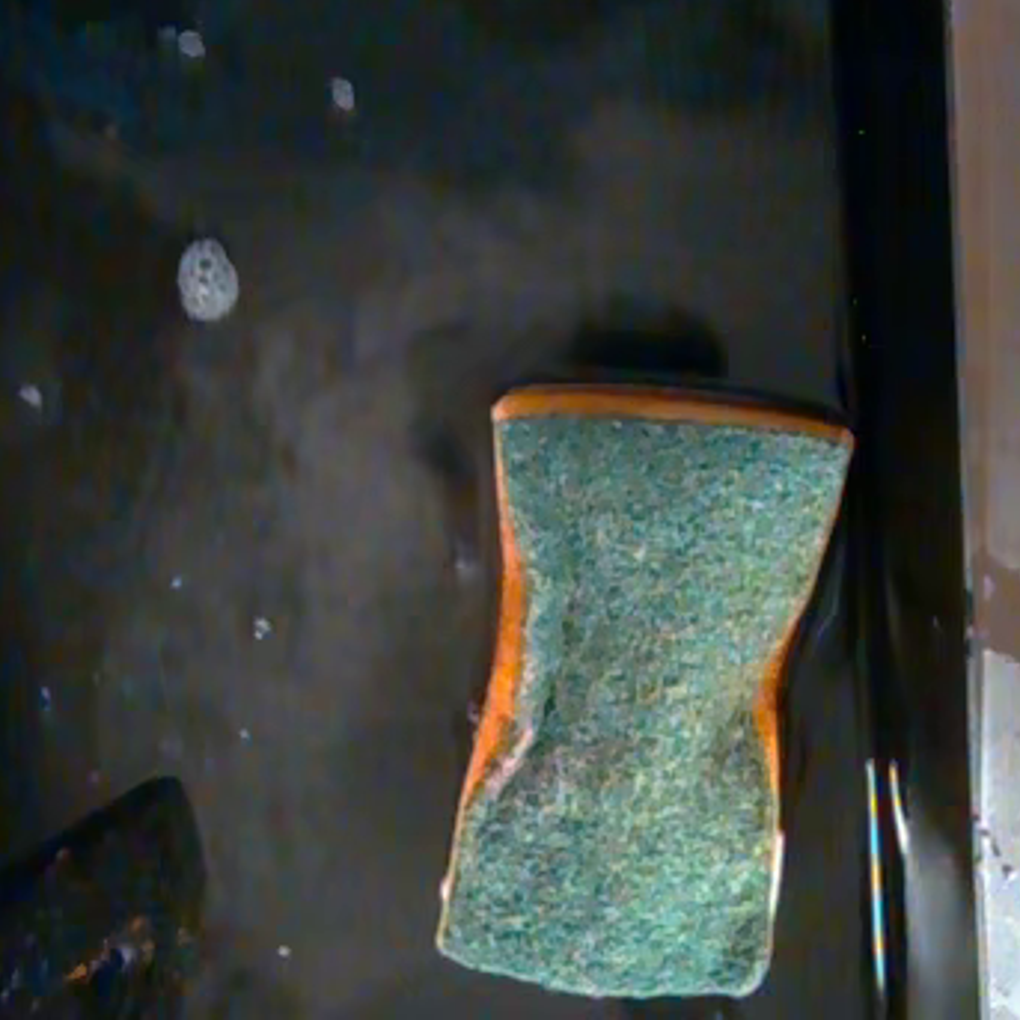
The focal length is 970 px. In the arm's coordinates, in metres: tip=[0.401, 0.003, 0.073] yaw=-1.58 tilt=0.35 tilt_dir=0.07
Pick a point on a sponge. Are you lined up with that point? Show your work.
Sponge: pixel (670, 486)
Going straight down, the gripper lands at: (638, 674)
Gap right in the picture ≈ 0.005 m
Gap up in the picture ≈ 0.028 m
Picture right, in the arm's axes = (cos(yaw), sin(yaw)) = (cos(-1.58), sin(-1.58)) = (-0.009, -1.000)
Picture up, in the arm's axes = (-sin(yaw), cos(yaw)) = (1.000, -0.009)
Move = gap right × picture right + gap up × picture up = 0.005 × (-0.009, -1.000) + 0.028 × (1.000, -0.009) = (0.028, -0.005) m
Goal = tip + move = (0.401, 0.003) + (0.028, -0.005) = (0.429, -0.002) m
Distance to move = √(0.028² + (-0.005)²) = 0.028 m
Lined up (within 0.02 m)? 0.028 ≥ 0.02, so no
